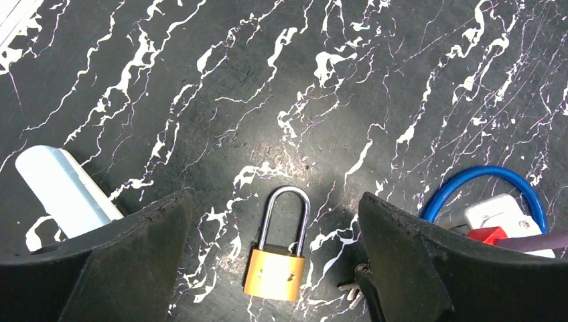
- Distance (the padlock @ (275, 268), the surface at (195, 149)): 14.5 centimeters
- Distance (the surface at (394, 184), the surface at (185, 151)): 23.4 centimeters
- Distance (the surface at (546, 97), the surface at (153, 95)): 48.9 centimeters
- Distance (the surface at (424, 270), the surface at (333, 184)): 23.7 centimeters
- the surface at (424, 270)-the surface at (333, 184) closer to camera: the surface at (424, 270)
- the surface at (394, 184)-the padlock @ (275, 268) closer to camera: the padlock @ (275, 268)
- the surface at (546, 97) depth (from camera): 37.9 centimeters
